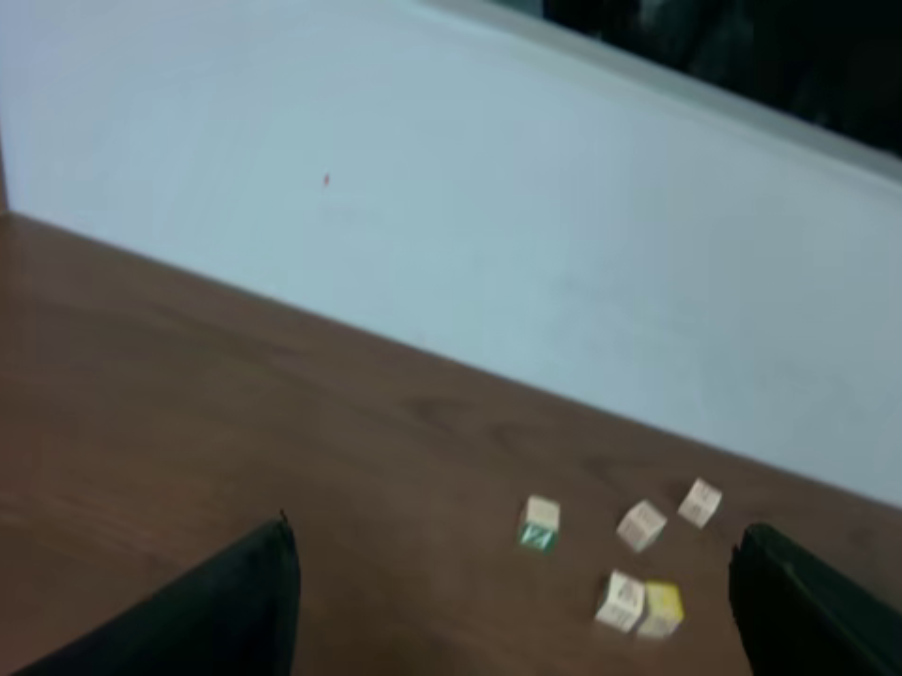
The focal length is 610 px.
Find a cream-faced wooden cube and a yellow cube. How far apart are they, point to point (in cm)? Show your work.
Cream-faced wooden cube: pixel (645, 519), depth ≈ 58.1 cm
Yellow cube: pixel (666, 609), depth ≈ 50.3 cm
Difference in the image plane ≈ 5.2 cm
Depth difference = 58.1 − 50.3 = 7.8 cm
Distance = √(difference in the image plane² + depth difference²) = √(5.2² + 7.8²) = 9.4 cm
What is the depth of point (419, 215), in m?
0.643
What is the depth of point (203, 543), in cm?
45.1
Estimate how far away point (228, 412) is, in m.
0.557
